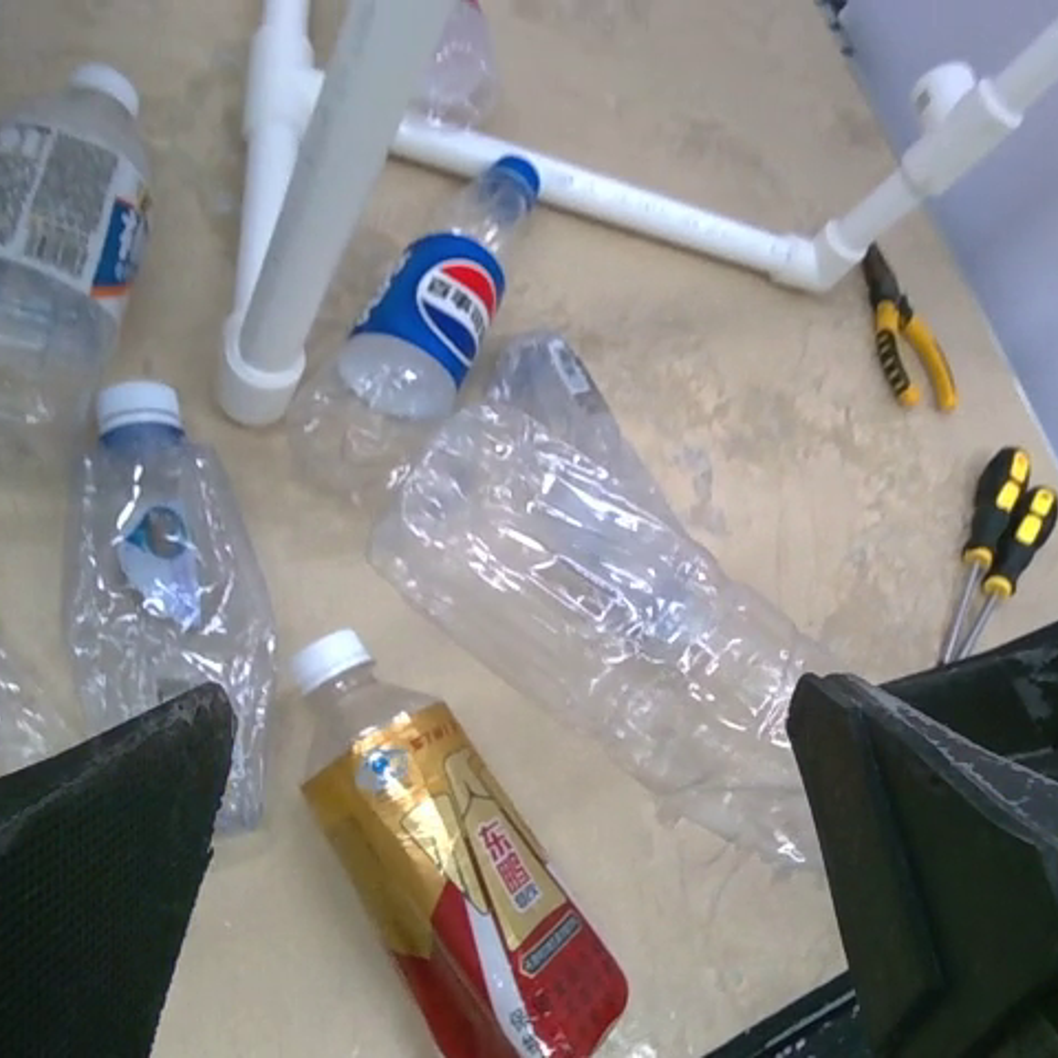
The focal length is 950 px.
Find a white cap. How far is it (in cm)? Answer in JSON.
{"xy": [329, 655], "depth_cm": 37.0}
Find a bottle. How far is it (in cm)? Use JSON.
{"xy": [12, 336], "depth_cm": 34.6}
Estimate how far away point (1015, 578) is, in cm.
62.5
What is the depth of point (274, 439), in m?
0.442
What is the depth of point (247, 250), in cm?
44.9
